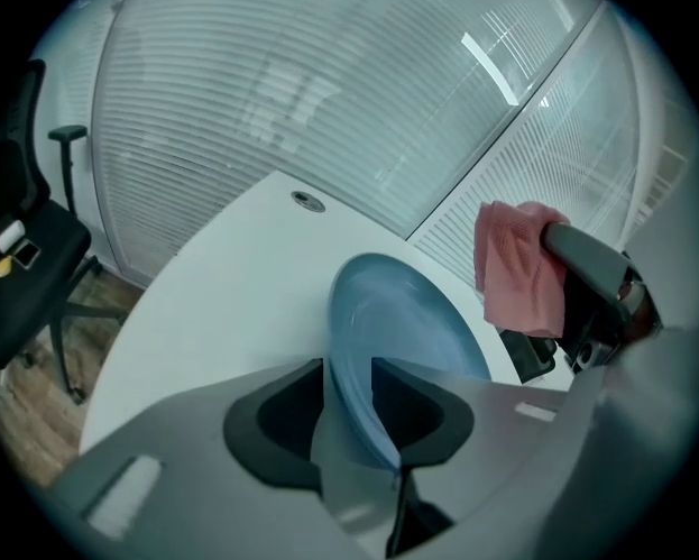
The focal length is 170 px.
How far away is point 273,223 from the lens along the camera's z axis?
7.38 inches

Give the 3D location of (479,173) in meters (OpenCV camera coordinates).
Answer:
(0.350, -0.287, 0.345)

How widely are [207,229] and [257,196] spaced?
0.106 metres

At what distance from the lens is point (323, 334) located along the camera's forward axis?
0.136 metres

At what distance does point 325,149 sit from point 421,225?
31.9cm

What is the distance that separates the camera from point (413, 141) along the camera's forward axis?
307 mm

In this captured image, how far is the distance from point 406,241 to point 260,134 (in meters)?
0.466

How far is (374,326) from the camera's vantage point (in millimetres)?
157

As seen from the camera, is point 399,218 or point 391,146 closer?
point 391,146

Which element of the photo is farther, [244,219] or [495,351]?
[495,351]

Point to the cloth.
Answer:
(518, 275)

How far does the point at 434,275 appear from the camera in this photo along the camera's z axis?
16.20 inches

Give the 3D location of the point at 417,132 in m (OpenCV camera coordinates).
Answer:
(0.152, -0.327, 0.292)

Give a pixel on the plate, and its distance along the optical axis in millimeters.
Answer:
[406,331], 179 millimeters

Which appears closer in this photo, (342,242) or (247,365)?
(247,365)

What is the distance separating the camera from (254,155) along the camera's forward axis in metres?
0.298

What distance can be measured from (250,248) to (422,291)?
21.3cm

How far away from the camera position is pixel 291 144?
0.965 feet

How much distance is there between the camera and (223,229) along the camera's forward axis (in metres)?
0.138
